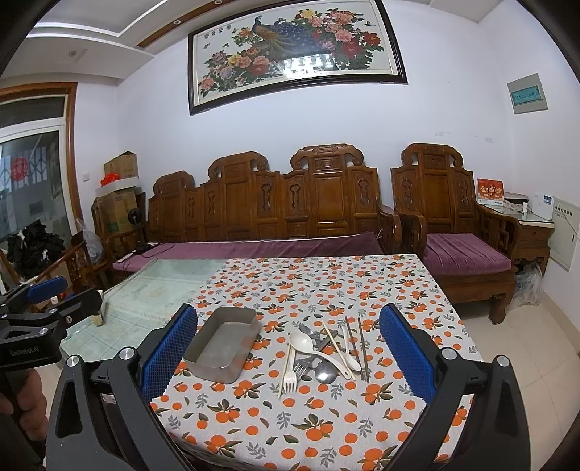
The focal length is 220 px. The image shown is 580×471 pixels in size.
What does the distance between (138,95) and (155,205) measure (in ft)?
4.41

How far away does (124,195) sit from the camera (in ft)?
5.68

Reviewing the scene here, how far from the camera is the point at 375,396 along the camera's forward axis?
1.032 feet

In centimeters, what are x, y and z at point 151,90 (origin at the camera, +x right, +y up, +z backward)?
(-144.6, 162.6, -159.6)

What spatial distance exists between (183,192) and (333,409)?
198.3cm

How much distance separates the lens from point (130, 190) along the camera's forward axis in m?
1.80

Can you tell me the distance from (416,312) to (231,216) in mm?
1508

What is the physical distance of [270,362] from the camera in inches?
17.24

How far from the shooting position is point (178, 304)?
69.3cm

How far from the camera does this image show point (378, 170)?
1.45 metres

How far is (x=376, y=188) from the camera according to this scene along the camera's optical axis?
1.44 metres

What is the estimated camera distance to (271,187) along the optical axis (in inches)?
63.96

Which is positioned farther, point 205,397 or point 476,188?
point 476,188

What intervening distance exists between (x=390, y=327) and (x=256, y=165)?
5.551ft

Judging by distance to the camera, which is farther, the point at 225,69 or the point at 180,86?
the point at 180,86

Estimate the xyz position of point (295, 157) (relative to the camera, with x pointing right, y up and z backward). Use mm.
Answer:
(50, 634, -1536)

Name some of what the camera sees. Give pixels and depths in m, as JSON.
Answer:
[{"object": "white spoon", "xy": [301, 343], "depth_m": 0.485}]

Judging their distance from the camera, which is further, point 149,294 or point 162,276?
point 162,276
